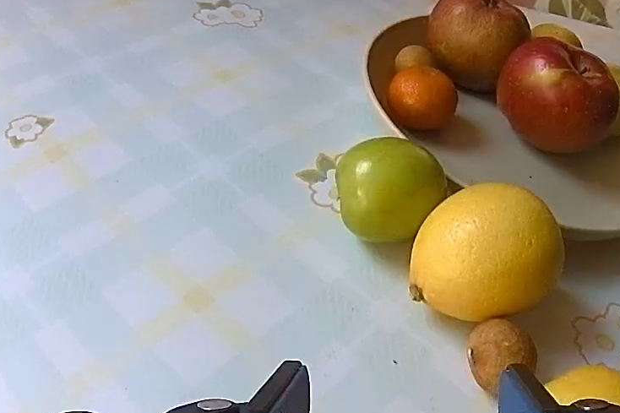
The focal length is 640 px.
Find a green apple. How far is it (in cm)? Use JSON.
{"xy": [392, 179], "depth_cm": 25.6}
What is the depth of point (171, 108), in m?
0.31
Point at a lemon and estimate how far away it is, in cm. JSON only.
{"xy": [490, 247], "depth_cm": 23.4}
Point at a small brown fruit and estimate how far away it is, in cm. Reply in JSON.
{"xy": [499, 343], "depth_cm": 23.2}
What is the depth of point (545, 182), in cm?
34.2
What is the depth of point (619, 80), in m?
0.37
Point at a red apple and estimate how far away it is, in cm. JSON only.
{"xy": [556, 91], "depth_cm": 31.7}
